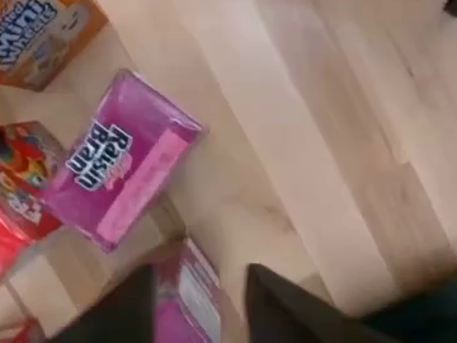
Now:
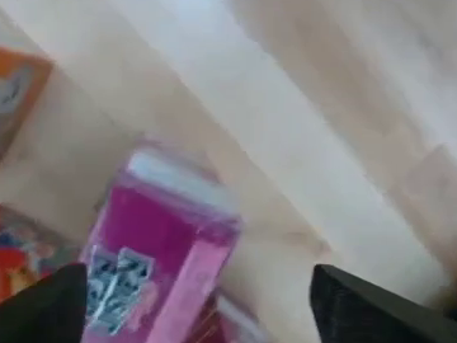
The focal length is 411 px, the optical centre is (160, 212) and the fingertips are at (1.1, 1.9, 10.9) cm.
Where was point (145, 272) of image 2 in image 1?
[125, 145]
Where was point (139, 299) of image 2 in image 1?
[117, 164]
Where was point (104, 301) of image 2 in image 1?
[92, 161]
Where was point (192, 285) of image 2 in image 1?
[156, 162]
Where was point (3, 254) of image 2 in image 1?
[27, 147]
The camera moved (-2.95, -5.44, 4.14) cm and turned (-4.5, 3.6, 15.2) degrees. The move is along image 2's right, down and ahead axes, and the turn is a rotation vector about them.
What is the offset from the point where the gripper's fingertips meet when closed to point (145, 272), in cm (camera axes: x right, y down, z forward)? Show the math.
Match in image 1: (125, 145)
Lens distortion: small
Without the rotation = (125, 145) rotated by (4.5, -3.6, -15.2) degrees = (77, 126)
Shift in y = 126 - 272 = -146 px
Pixels from centre = 126 - 212 = -86 px
Depth = (focal length * move down - pixels from centre * move ahead) / shift = (411 * (-5.44) - (-86) * 4.14) / (-146) = (-2235.84 - (-356.04)) / (-146) = -1879.8 / (-146) = 12.9 cm
Right of the camera = (x - centre x) * depth / focal length = (145 - 160) * 12.9 / 411 = -0.5 cm
Down from the camera = (y - centre y) * depth / focal length = (272 - 212) * 12.9 / 411 = 1.9 cm
Offset = (right, down, depth) - fingertips = (-0.5, 1.9, 12.9) - (1.1, 1.9, 10.9) = (-1.6, 0.0, 2.0) cm
Is that point where the fingertips would close? no
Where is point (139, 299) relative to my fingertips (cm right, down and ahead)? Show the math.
Match in image 1: (117, 164)
Lens distortion: small
Without the rotation = (117, 164) rotated by (4.5, -3.6, -15.2) degrees = (75, 147)
Shift in y = 147 - 299 = -152 px
Pixels from centre = 147 - 212 = -65 px
Depth = (focal length * move down - pixels from centre * move ahead) / shift = (411 * (-5.44) - (-65) * 4.14) / (-152) = (-2235.84 - (-269.1)) / (-152) = -1966.74 / (-152) = 12.9 cm
Right of the camera = (x - centre x) * depth / focal length = (139 - 160) * 12.9 / 411 = -0.7 cm
Down from the camera = (y - centre y) * depth / focal length = (299 - 212) * 12.9 / 411 = 2.7 cm
Offset = (right, down, depth) - fingertips = (-0.7, 2.7, 12.9) - (1.1, 1.9, 10.9) = (-1.8, 0.8, 2.0) cm
Is that point where the fingertips would close? no
